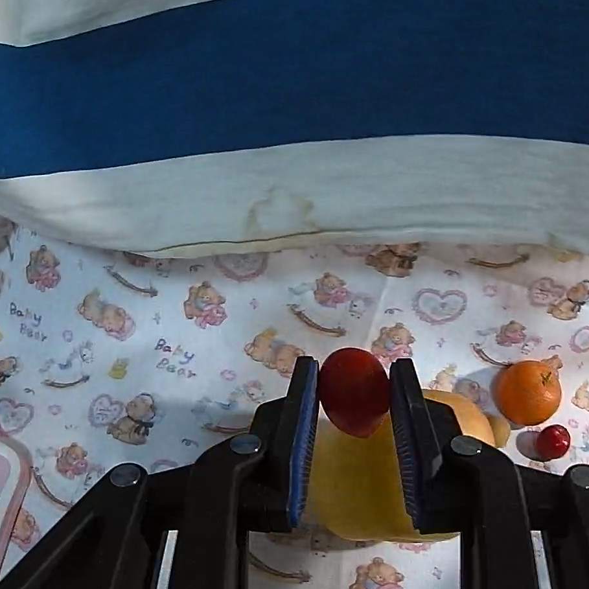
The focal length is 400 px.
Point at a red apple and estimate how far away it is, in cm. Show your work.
Location: (355, 399)
Endpoints: (328, 417), (381, 364)
Apparent size = sqrt((381 - 328)**2 + (417 - 364)**2) = 75 px
True size ~ 2.4 cm
Distance from the camera = focal length * true size / apparent size = 400 * 2.4 / 75 = 12.8 cm
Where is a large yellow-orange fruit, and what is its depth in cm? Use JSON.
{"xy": [371, 495], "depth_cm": 13.8}
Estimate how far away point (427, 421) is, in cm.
8.5
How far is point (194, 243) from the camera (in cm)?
15.9
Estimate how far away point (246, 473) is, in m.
0.069
